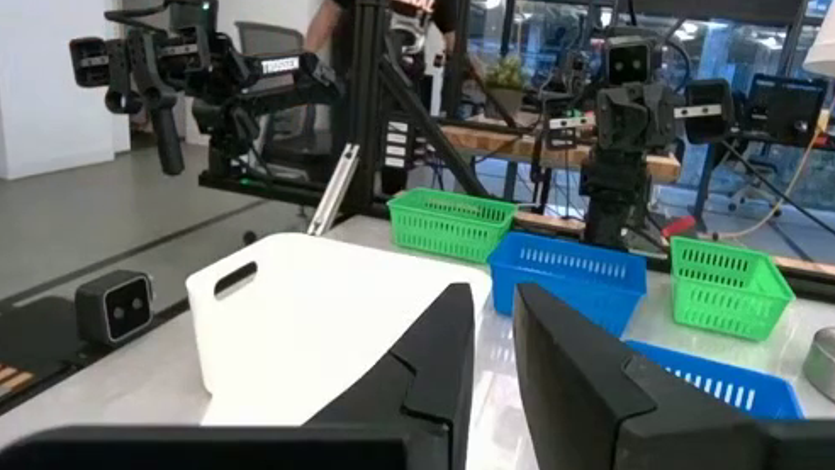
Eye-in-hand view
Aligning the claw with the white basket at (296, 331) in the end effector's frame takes 6 inches to the left and 8 inches down.
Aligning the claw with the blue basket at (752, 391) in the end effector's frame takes 8 inches to the right and 7 inches down.
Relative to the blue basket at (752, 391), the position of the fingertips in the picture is higher.
